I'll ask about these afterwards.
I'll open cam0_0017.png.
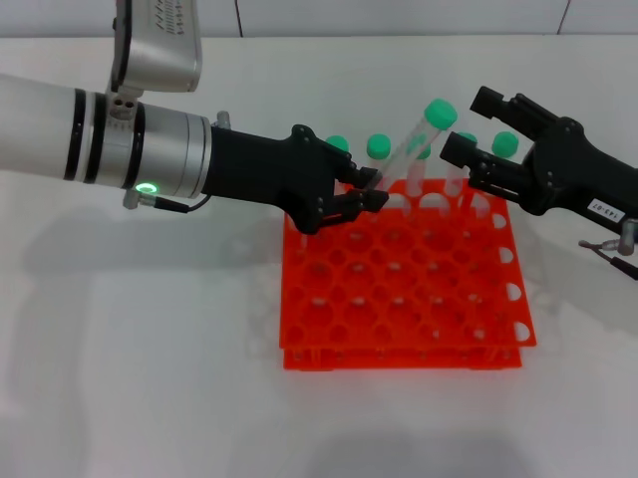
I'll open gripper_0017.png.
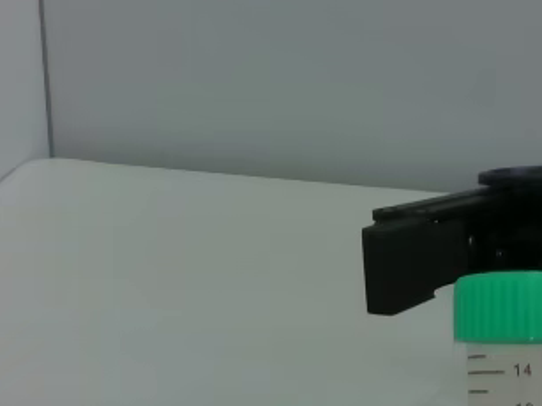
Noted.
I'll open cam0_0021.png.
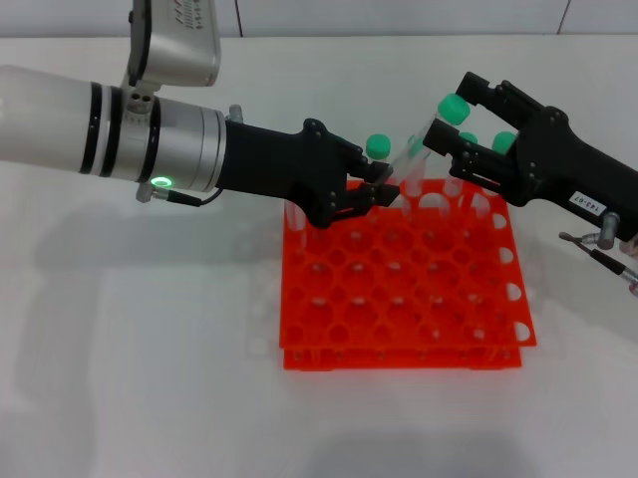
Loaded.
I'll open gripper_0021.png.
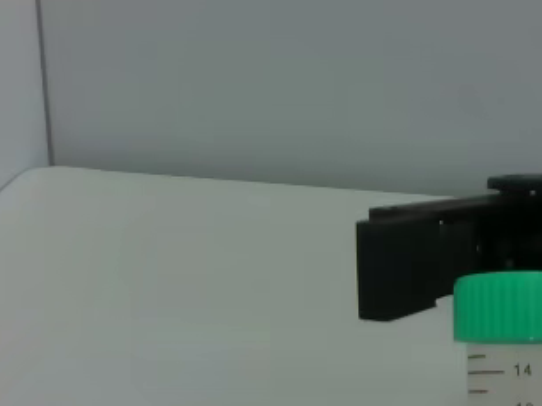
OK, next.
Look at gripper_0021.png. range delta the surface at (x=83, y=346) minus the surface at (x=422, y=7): -18.0 centimeters
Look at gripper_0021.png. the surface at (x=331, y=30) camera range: 74.6 centimeters
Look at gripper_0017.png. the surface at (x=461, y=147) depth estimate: 77.7 centimeters
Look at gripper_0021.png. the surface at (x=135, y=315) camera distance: 58.7 centimeters
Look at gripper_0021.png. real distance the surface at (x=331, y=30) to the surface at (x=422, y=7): 6.3 centimeters
